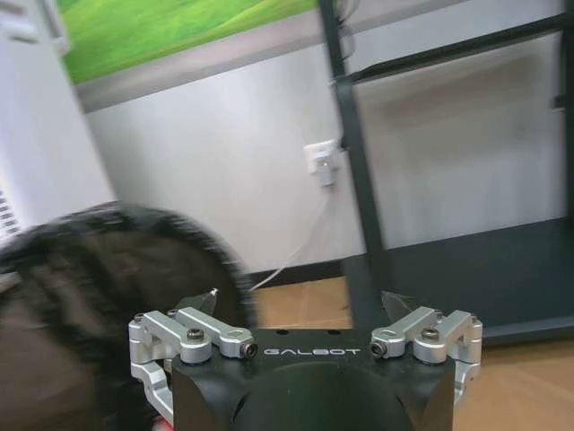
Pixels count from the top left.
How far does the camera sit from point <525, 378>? 62.4 cm
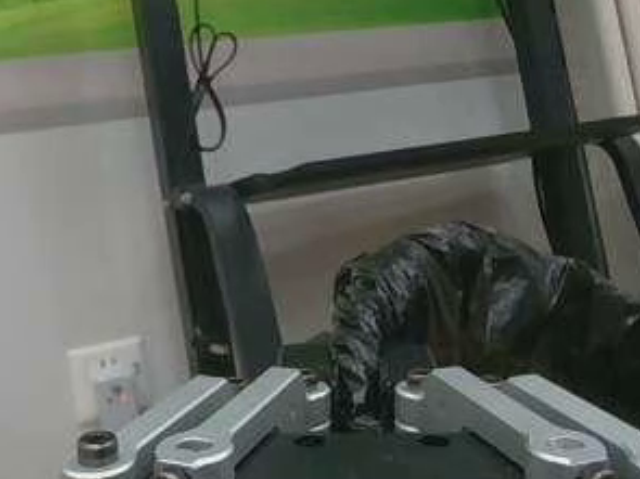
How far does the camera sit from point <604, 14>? 114.0 cm
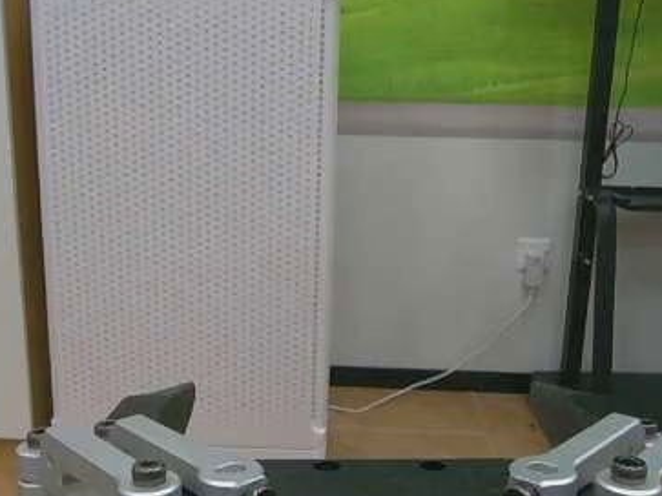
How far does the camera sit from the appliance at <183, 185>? 133.7 cm
